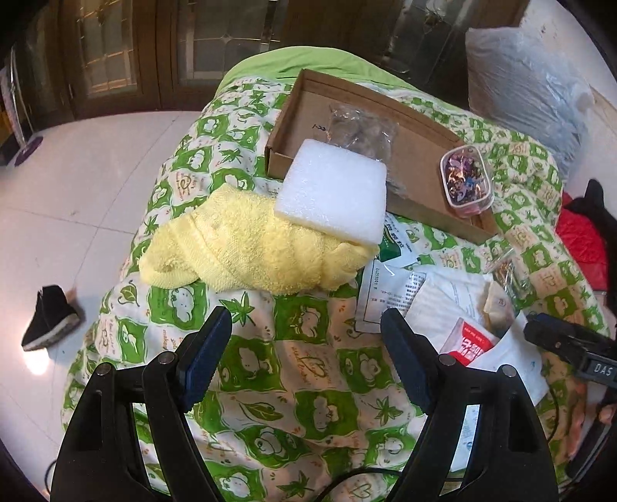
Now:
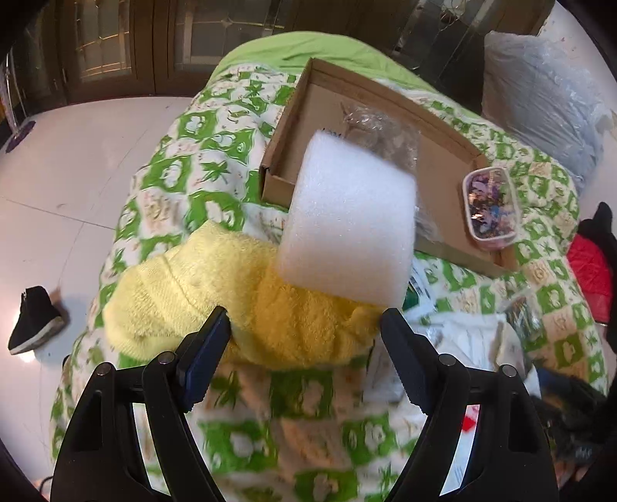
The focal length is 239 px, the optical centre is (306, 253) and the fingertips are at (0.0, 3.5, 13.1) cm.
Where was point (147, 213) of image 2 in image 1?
[178, 186]
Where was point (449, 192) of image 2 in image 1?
[428, 171]
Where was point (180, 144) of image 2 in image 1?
[200, 140]
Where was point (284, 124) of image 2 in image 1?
[282, 119]
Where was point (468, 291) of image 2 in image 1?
[450, 250]
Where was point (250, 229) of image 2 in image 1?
[259, 192]
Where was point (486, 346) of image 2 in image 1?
[474, 299]
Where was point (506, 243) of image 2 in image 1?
[482, 208]
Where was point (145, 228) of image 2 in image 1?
[176, 198]
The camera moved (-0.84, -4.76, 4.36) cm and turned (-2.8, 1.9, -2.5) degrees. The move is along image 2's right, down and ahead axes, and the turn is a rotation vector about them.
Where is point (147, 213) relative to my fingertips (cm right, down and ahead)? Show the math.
In image 1: (178, 186)
Lens distortion: too large to triangulate
Estimated depth ~ 14.4 cm
Right of the camera ~ -11.5 cm
Down from the camera ~ -2.9 cm
From the fingertips = (right, down, depth) - fingertips = (-11.5, -2.9, 14.4) - (0.0, 3.5, 13.1) = (-11.5, -6.4, 1.3) cm
If I closed now, would that point be between the fingertips? no
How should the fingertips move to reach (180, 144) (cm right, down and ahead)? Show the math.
In image 1: (200, 140)
Lens distortion: too large to triangulate
Estimated depth ~ 18.2 cm
Right of the camera ~ -11.6 cm
Down from the camera ~ -10.1 cm
From the fingertips = (right, down, depth) - fingertips = (-11.6, -10.1, 18.2) - (0.0, 3.5, 13.1) = (-11.6, -13.6, 5.1) cm
If I closed now, would that point be between the fingertips? no
